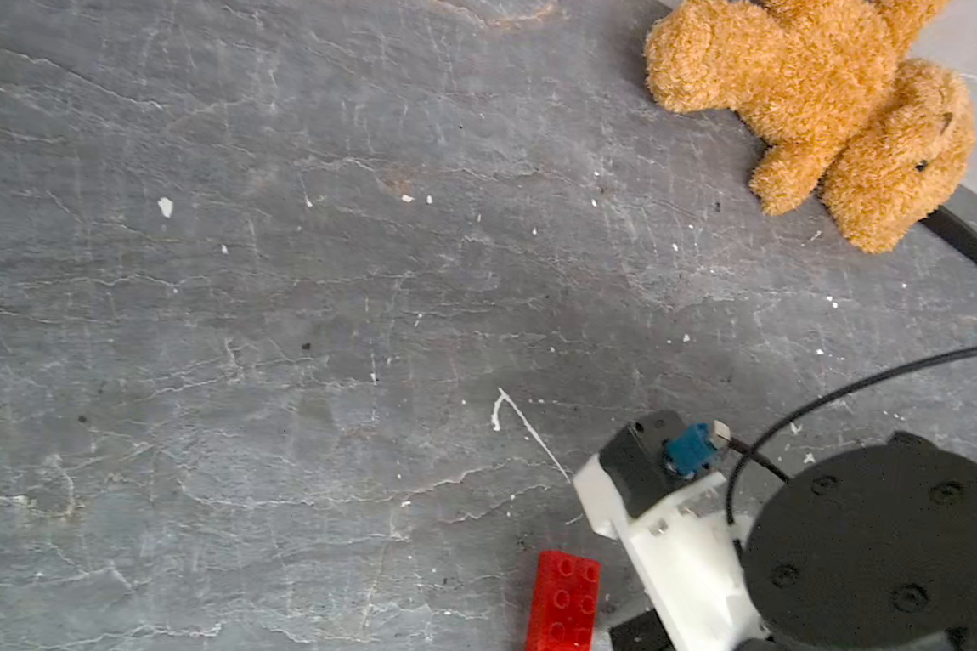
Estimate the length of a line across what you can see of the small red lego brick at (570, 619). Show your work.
Actual size ≈ 3.6 cm
Edge pixels: (531, 613), (594, 623)
Size in pixels = √((594 − 531)² + (623 − 613)²) = 64 px
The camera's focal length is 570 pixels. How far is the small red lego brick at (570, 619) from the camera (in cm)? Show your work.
Distance = focal length × actual size / size in pixels = 570 × 3.6 / 64 = 32.1 cm
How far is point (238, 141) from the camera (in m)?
0.322
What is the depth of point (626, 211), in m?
0.424
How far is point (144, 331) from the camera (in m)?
0.281
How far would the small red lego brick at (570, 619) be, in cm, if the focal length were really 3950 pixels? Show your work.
Distance = focal length × actual size / size in pixels = 3950 × 3.6 / 64 = 222.2 cm
